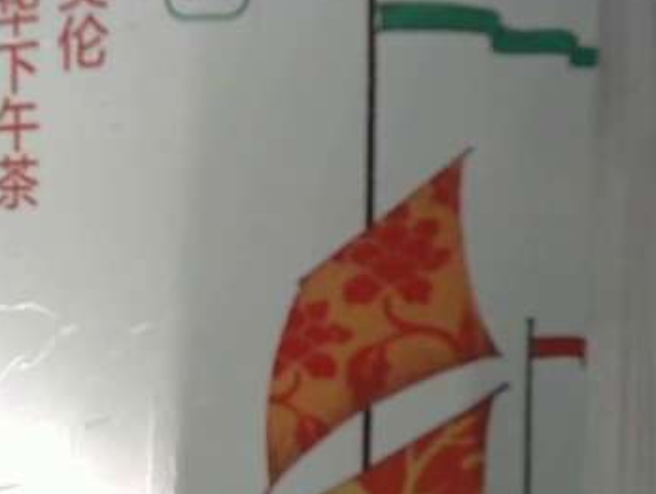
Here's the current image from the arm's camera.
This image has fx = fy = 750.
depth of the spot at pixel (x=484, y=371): 4.2cm
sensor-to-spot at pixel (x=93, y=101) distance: 4.1cm
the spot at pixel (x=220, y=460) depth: 4.1cm
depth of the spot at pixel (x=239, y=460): 4.1cm
